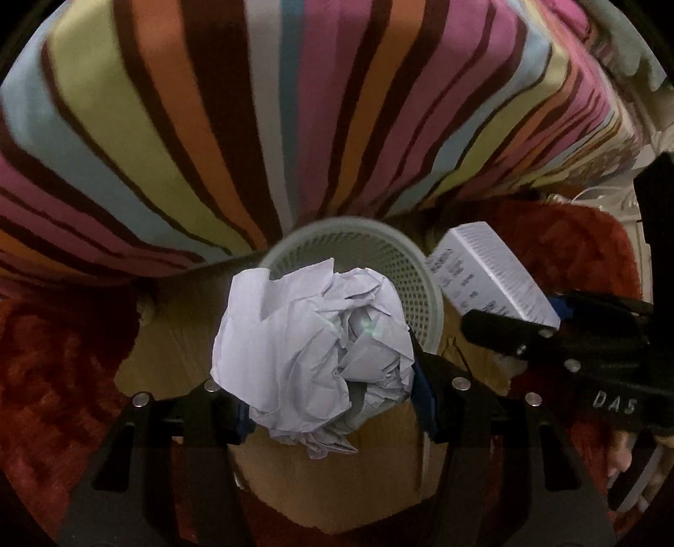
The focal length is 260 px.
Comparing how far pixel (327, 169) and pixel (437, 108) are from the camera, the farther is pixel (327, 169).
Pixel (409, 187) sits 26.3 cm from the camera.
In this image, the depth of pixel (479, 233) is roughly 12.7 cm.
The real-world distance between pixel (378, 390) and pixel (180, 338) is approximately 48.9 cm.
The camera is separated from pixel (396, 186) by 25.1 cm.
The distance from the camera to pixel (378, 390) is 8.1 cm.
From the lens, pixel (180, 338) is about 43.6 cm away.
